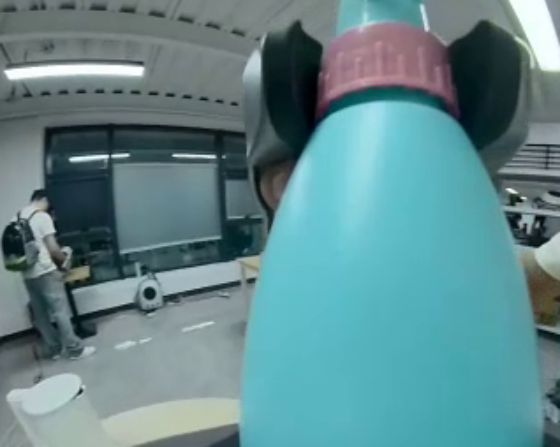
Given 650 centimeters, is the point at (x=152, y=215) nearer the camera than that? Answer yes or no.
yes
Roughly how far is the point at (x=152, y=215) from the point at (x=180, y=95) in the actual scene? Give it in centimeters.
I'd say 184.8 centimeters.
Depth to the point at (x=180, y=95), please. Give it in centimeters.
Maybe 422.2 centimeters.
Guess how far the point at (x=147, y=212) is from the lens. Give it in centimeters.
The camera is 452.2 centimeters from the point at (x=147, y=212).
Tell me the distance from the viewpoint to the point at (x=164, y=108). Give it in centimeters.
Roughly 438.9 centimeters.
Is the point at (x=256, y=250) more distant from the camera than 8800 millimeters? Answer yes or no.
no
